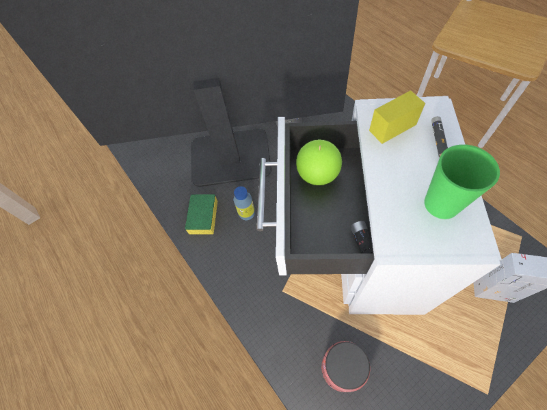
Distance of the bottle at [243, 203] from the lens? 0.806 m
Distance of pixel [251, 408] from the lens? 1.302 m
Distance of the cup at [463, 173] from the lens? 0.468 m
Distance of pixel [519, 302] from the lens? 0.732 m
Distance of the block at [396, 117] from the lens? 0.522 m
